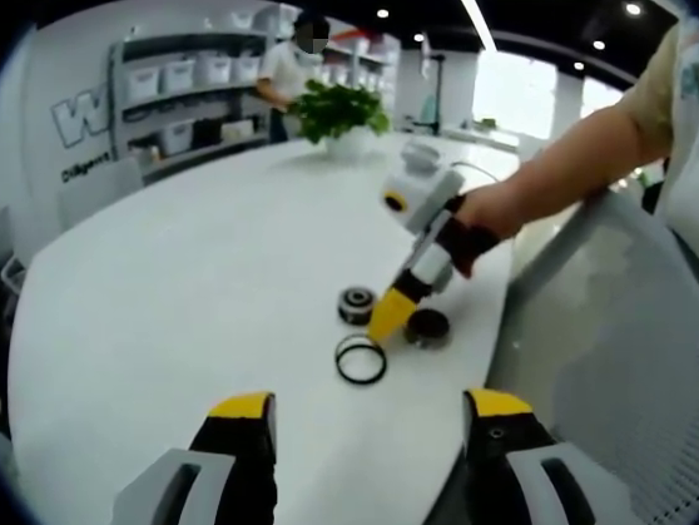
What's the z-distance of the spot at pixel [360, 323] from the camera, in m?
0.268 m
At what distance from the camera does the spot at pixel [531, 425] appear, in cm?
6.2 cm
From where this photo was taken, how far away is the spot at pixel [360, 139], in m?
0.871 m
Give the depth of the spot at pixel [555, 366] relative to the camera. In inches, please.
7.5 in
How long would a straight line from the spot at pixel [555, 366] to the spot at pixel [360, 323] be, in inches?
8.3 in
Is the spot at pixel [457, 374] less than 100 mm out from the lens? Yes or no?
no
